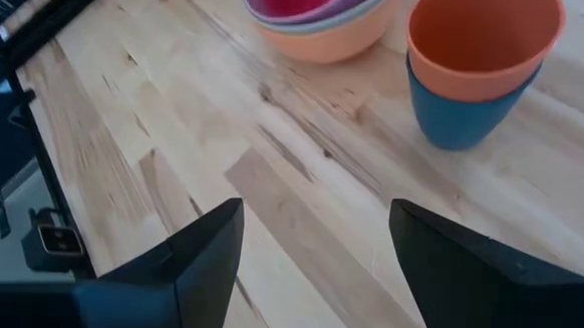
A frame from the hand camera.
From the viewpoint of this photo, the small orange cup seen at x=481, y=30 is 22.8cm away.
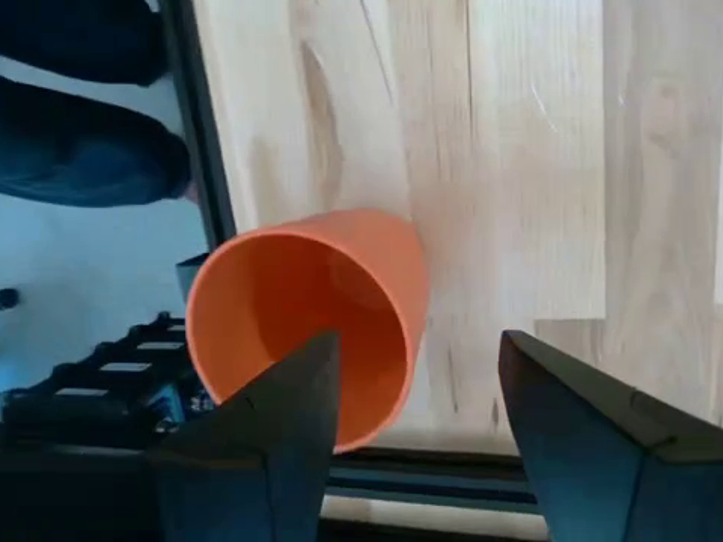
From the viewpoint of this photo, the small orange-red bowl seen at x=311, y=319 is 22.8cm away.
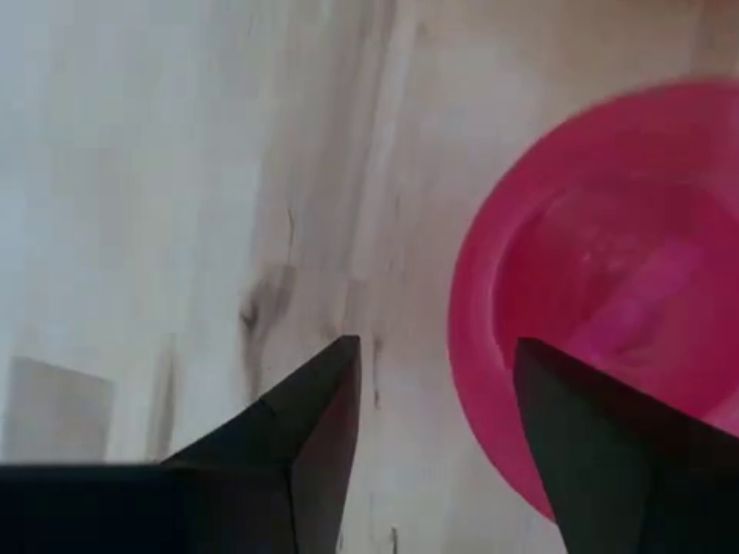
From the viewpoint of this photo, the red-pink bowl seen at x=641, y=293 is 14.8cm away.
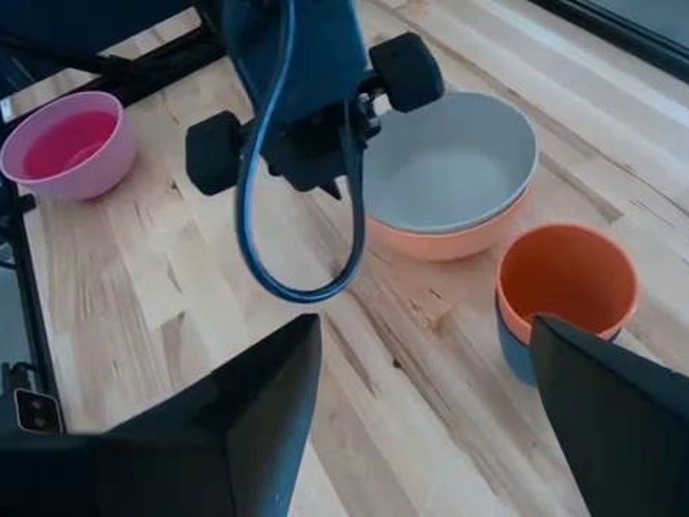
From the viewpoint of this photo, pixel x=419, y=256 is 41.3cm away.
